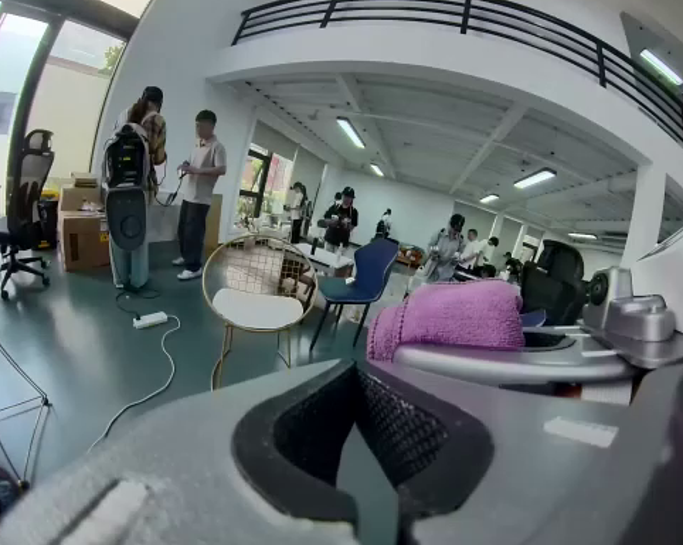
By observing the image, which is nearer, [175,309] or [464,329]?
[464,329]

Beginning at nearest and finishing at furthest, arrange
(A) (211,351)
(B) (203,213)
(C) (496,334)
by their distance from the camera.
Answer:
(C) (496,334)
(A) (211,351)
(B) (203,213)

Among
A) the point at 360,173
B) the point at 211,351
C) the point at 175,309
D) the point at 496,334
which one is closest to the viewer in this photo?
the point at 496,334

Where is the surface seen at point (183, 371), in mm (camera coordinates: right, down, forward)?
(-826, 528, 939)

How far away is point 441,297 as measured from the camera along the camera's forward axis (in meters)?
0.117

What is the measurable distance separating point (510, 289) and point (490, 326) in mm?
30

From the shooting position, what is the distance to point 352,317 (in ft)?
6.592

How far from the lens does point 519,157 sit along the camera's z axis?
98.44 inches

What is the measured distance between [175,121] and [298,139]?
9.650 feet

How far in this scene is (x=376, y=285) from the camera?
149.4 cm

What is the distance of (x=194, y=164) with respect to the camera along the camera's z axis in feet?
5.233

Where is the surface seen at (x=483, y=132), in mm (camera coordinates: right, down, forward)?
(1950, -1915, 2242)

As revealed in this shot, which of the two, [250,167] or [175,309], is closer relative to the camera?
[175,309]

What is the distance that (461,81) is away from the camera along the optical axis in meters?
1.254

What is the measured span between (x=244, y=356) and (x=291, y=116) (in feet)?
14.588

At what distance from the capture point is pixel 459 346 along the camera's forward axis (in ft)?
0.330

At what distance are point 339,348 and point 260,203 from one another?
396.6 centimetres

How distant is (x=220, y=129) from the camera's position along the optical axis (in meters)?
2.651

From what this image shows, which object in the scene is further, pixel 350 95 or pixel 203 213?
pixel 350 95

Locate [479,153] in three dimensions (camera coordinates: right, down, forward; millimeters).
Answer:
(2199, -1885, 2739)

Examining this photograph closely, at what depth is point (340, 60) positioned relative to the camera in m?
1.444

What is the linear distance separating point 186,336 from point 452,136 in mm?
4102

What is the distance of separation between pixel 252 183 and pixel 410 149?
10.976 ft
